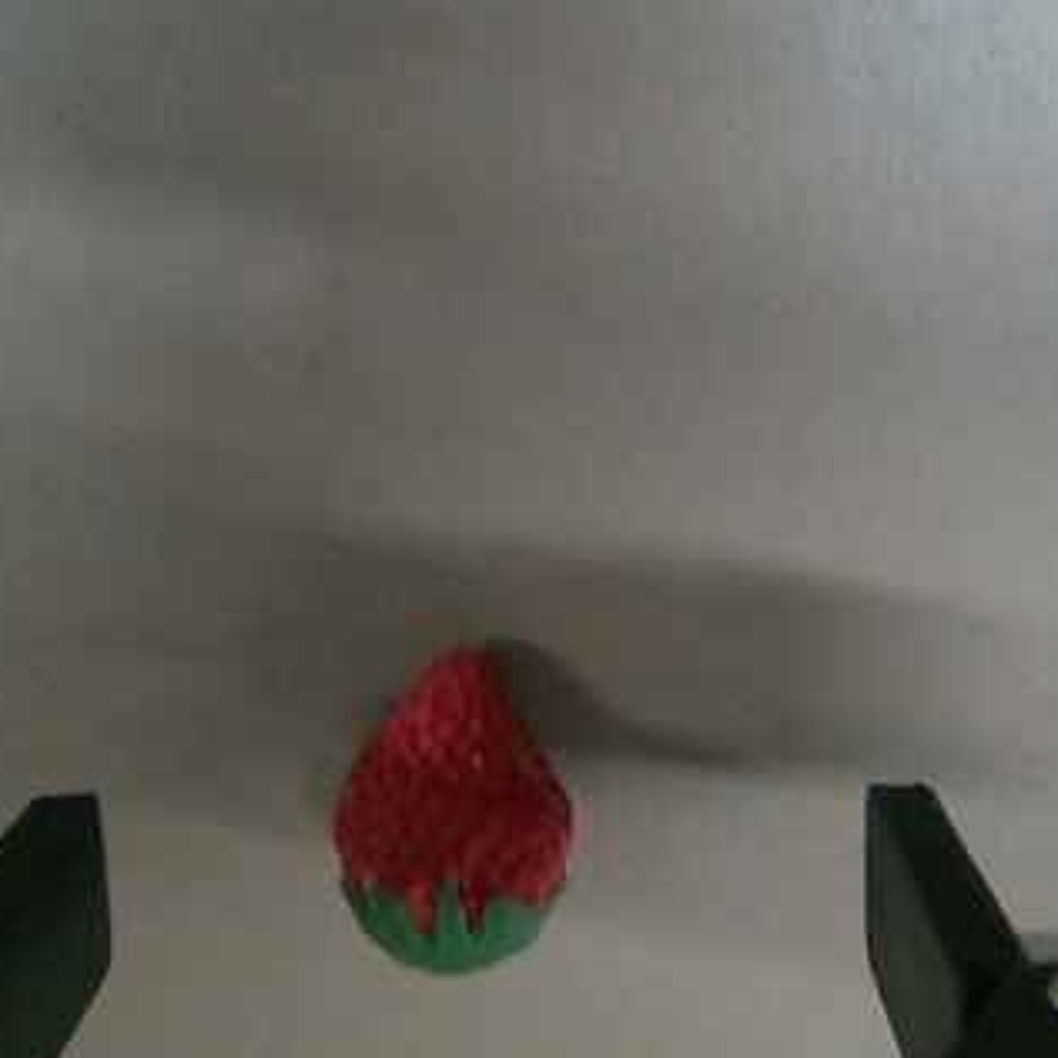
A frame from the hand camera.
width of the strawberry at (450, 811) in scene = 3.0 cm.
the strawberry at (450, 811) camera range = 16.2 cm.
